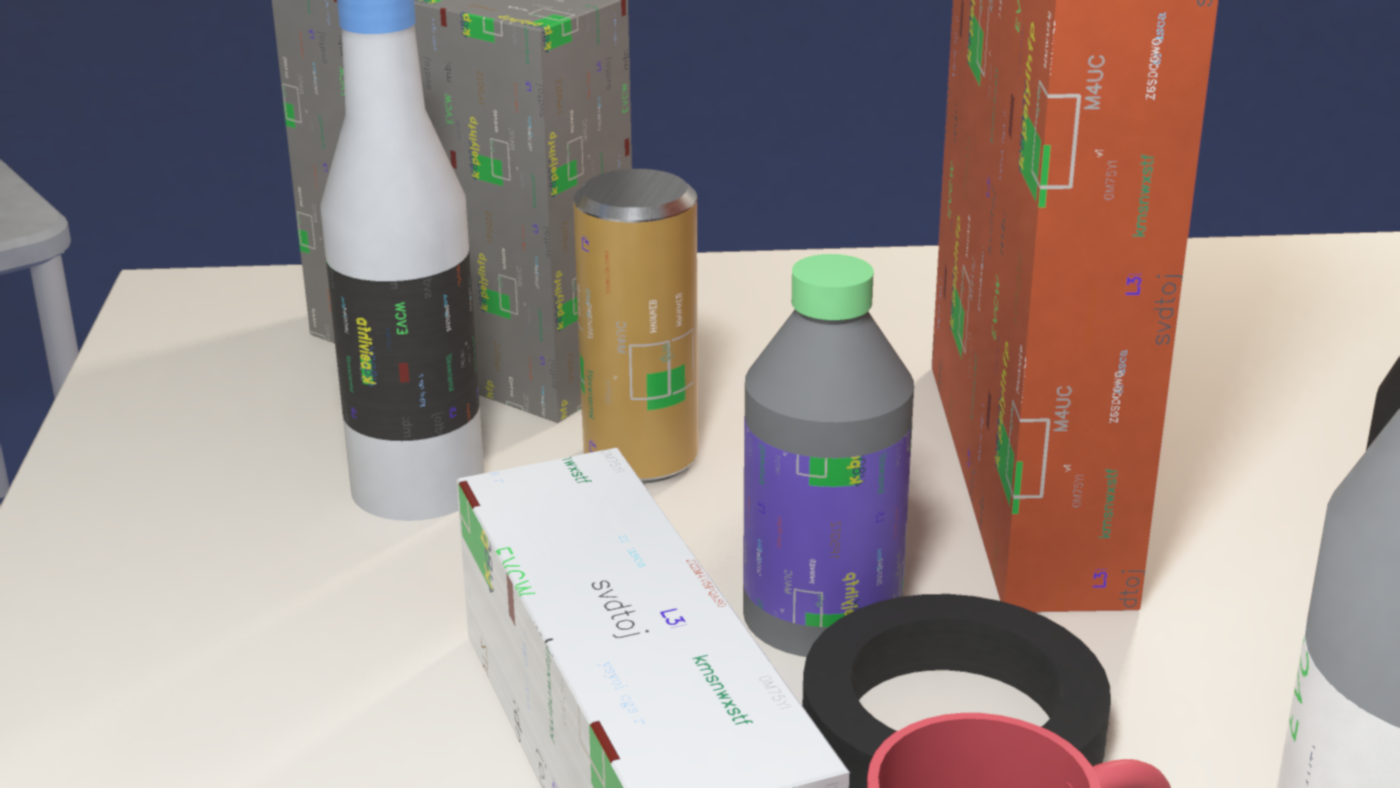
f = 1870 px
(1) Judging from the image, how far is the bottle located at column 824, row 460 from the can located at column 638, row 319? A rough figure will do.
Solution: 148 mm
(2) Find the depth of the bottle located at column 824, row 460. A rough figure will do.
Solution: 685 mm
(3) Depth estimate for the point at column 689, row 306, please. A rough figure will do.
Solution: 814 mm
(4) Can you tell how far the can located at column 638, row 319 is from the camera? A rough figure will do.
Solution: 802 mm
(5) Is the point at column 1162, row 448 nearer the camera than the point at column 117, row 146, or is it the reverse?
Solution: The point at column 1162, row 448
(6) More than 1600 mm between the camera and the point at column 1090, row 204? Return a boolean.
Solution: False
